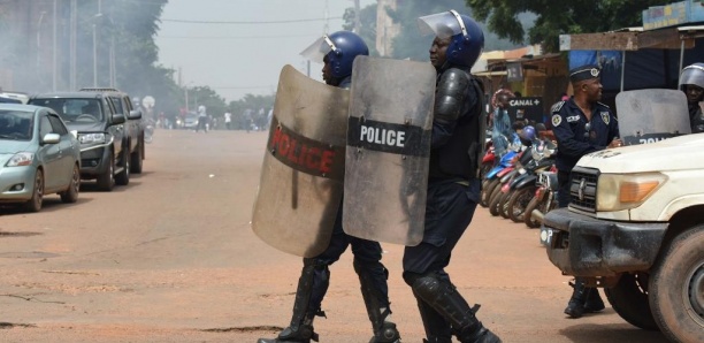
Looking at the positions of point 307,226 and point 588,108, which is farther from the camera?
point 588,108

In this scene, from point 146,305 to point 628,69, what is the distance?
13.0 metres

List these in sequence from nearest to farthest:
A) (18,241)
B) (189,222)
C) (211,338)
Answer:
1. (211,338)
2. (18,241)
3. (189,222)

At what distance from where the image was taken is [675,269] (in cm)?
694

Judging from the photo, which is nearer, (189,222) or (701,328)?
(701,328)

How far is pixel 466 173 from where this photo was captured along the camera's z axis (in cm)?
644

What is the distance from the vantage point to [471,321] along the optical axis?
20.9 feet

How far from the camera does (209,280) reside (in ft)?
34.2

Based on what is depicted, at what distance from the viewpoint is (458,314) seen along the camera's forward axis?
634 cm

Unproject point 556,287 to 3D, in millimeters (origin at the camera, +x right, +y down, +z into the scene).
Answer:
(1660, 940, 10250)

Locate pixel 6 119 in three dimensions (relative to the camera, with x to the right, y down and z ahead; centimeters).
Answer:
(-483, -73, 1762)

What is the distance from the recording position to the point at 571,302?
27.9 feet

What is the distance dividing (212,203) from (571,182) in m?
11.7

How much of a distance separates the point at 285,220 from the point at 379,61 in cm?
109

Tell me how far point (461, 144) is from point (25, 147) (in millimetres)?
11642

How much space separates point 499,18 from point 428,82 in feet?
62.8

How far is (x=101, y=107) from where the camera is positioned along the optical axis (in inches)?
878

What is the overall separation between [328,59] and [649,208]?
196cm

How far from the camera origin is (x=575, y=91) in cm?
848

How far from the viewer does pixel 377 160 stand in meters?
6.25

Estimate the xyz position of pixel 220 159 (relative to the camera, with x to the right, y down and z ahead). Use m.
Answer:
(-3.62, -0.33, 34.69)

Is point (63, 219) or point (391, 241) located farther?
point (63, 219)

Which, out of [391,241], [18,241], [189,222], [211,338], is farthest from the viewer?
[189,222]
